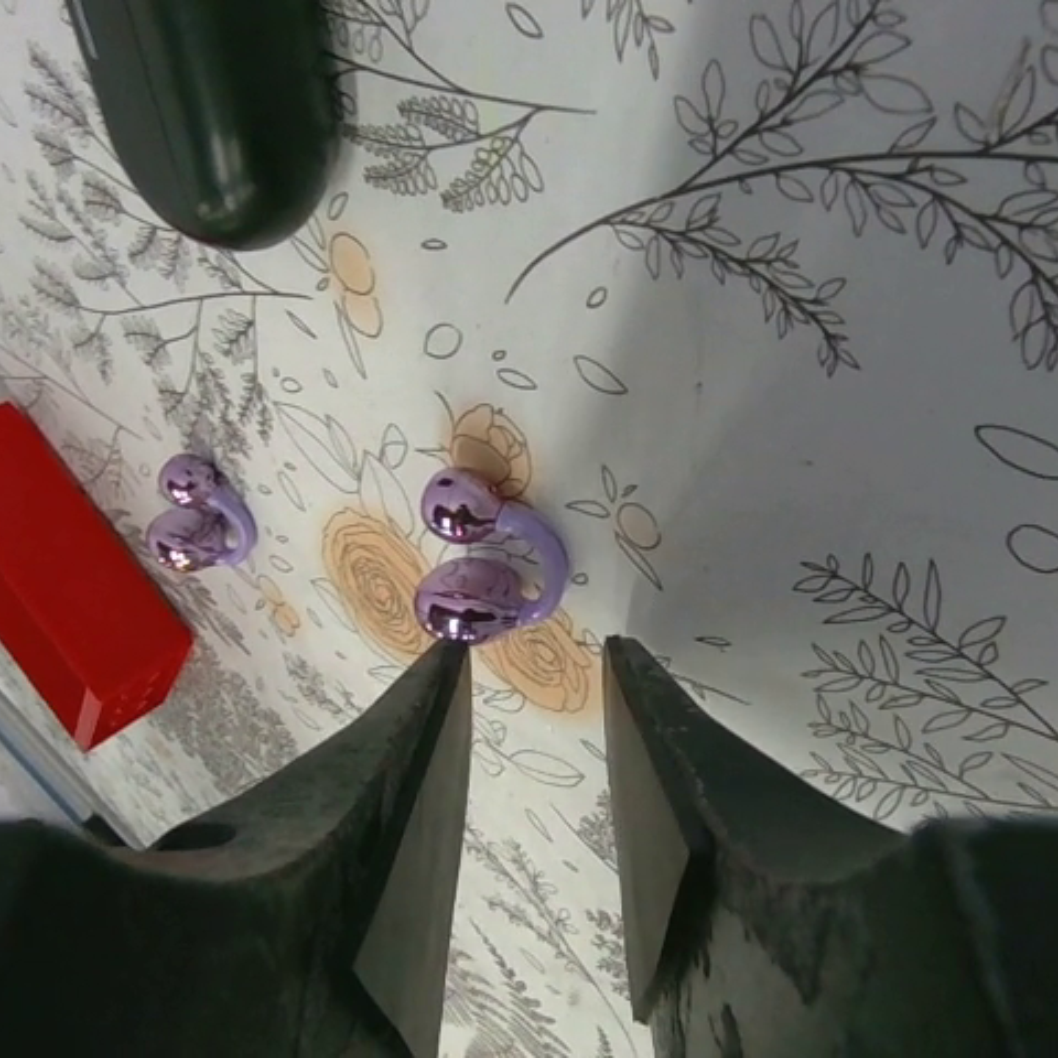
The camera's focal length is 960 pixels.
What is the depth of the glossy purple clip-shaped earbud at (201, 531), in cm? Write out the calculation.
Physical size ≈ 2.6 cm
Opposite edges: (193, 569), (217, 468)
Size in pixels = √((217 − 193)² + (569 − 468)²) = 104 px
Distance = focal length × physical size / size in pixels = 960 × 2.6 / 104 = 24.0 cm
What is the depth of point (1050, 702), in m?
0.110
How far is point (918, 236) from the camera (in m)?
0.095
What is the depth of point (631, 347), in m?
0.126
